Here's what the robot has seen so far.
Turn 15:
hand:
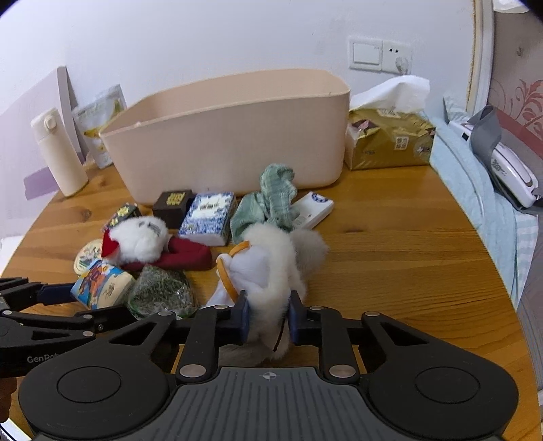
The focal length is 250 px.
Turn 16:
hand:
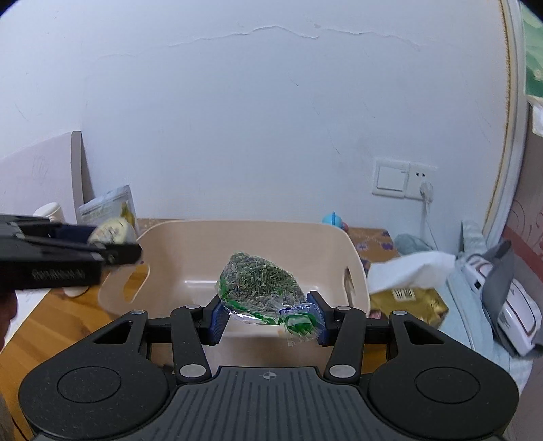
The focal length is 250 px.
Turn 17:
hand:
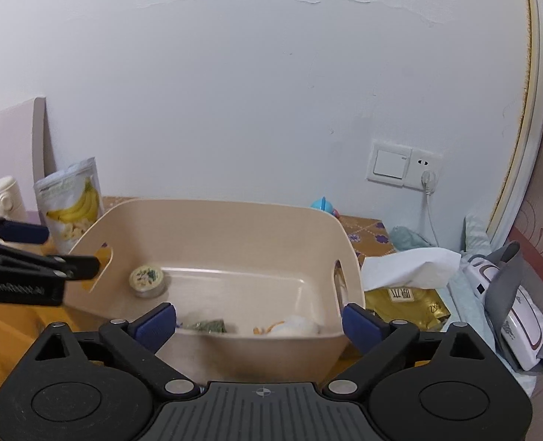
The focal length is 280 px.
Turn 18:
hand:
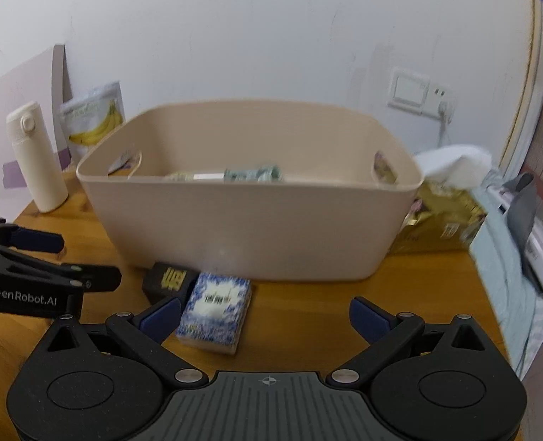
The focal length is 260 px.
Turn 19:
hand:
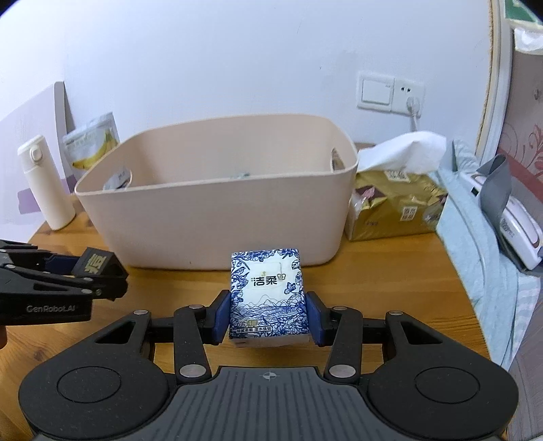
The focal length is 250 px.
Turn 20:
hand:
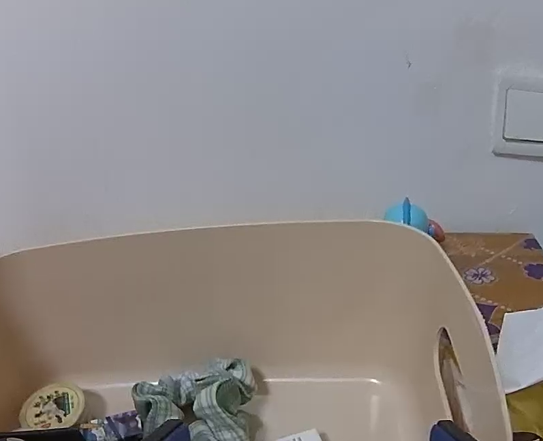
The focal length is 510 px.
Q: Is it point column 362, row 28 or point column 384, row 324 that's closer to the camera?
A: Point column 384, row 324 is nearer.
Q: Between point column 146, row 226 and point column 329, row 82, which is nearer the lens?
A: Point column 329, row 82.
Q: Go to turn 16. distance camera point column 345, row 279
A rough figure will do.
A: Depth: 13 inches.
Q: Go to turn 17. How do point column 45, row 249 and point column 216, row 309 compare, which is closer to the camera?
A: Point column 216, row 309, I think.
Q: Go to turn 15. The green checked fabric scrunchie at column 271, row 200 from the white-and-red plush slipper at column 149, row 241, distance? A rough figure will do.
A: 4 inches
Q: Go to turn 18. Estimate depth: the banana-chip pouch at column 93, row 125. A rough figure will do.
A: Approximately 14 inches.
